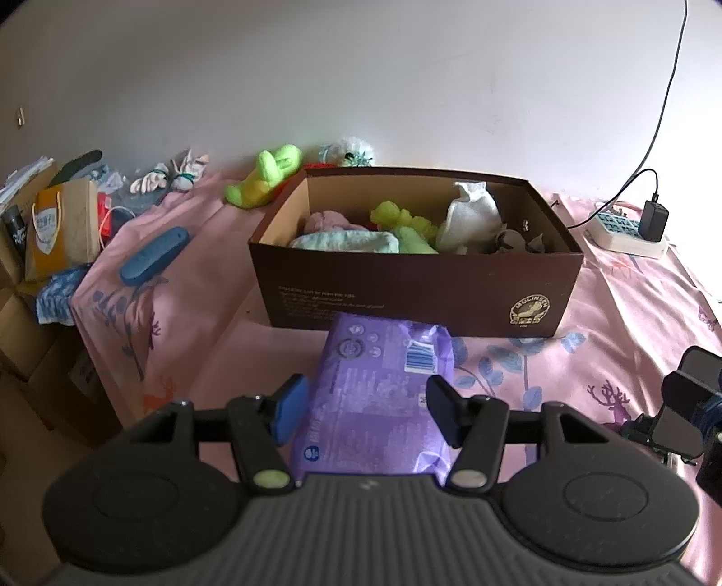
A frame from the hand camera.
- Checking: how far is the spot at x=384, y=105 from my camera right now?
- It's 0.604 meters away.
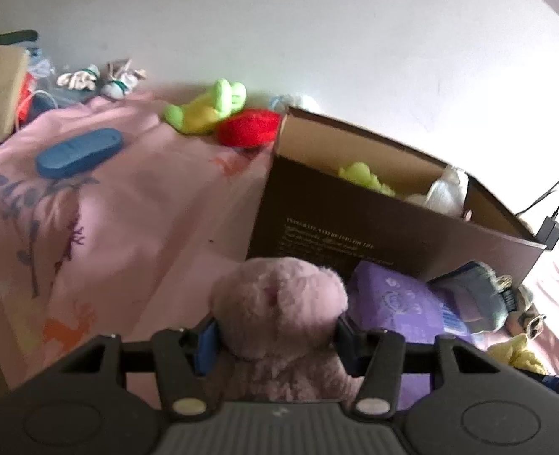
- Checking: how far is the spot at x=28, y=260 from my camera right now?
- It's 0.292 meters away.
